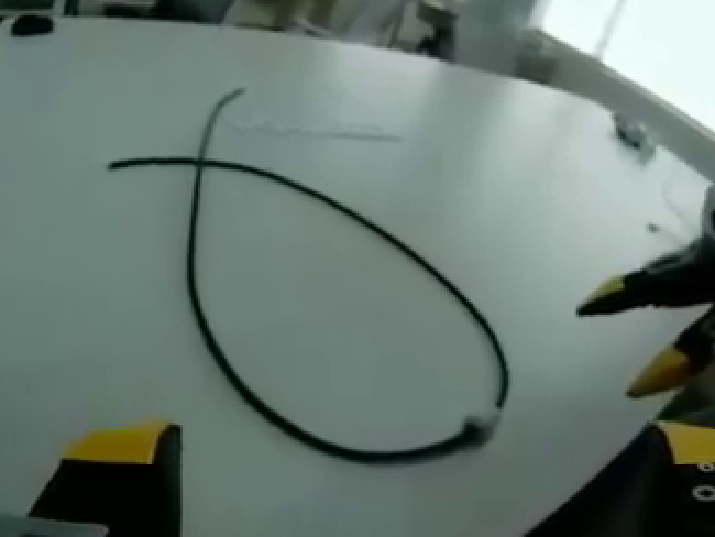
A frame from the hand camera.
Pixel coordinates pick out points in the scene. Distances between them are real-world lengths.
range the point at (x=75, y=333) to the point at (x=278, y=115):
49.0 cm
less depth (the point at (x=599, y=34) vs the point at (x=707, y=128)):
the point at (x=707, y=128)
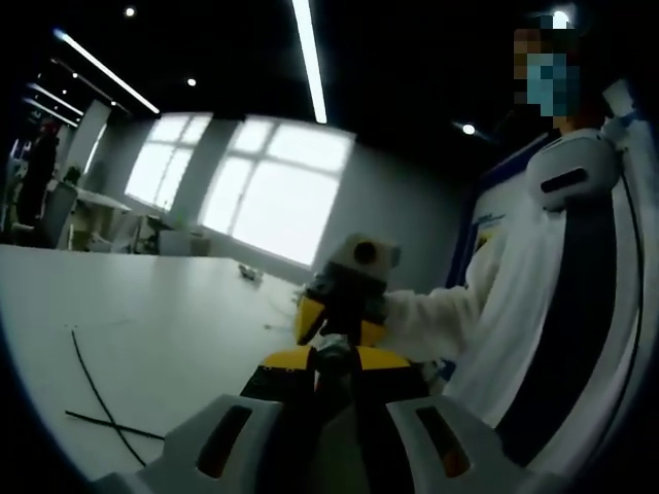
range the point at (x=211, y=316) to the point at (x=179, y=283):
33.3 cm
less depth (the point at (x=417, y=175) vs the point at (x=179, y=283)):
the point at (x=179, y=283)
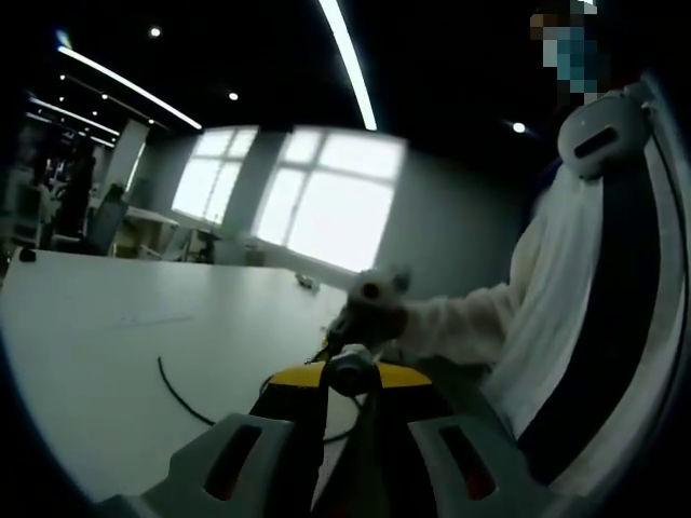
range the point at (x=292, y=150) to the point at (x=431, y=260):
230.5 cm
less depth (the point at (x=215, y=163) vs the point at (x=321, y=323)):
the point at (x=321, y=323)
